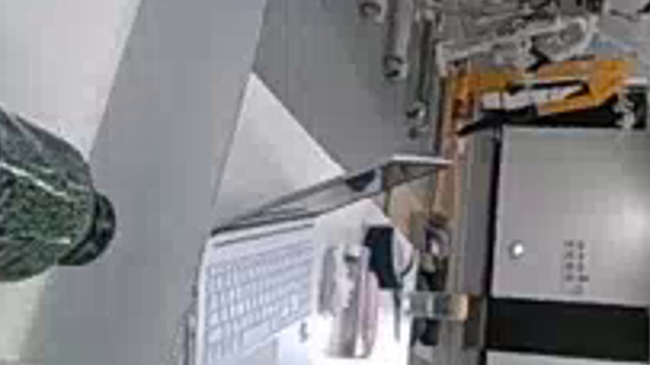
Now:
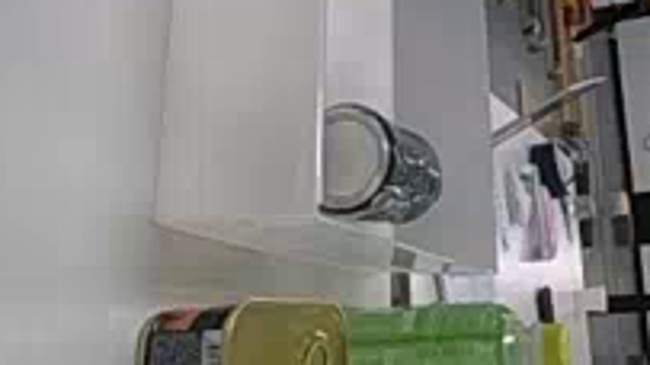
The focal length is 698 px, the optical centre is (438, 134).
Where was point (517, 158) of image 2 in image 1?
[348, 236]
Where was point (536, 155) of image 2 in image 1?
[371, 236]
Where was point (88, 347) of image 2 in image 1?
out of view
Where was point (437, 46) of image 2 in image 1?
[185, 48]
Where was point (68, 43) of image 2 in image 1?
out of view
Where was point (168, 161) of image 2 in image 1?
out of view
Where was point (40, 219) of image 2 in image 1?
out of view
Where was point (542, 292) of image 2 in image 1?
out of view
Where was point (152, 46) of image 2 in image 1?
out of view
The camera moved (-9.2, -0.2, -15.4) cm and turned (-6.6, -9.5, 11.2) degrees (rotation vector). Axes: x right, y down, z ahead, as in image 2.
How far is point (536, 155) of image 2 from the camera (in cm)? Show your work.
Same point in image 1: (371, 236)
Lens distortion: small
With the camera's turn undone = (371, 236) rotated by (6.6, 9.5, -11.2) degrees = (500, 155)
Parallax in x = 500 − 536 = -36 px
Pixels from centre = 500 − 438 = 62 px
Depth = (focal length × move right − pixels from centre × move ahead) / parallax = (698 × (-9.2) − 62 × (-15.4)) / (-36) = (-6421.6 − (-954.8)) / (-36) = -5466.8 / (-36) = 151.9 cm
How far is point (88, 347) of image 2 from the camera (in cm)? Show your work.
Same point in image 1: out of view, so can't triangulate
Depth by eye ≈ 27.2 cm
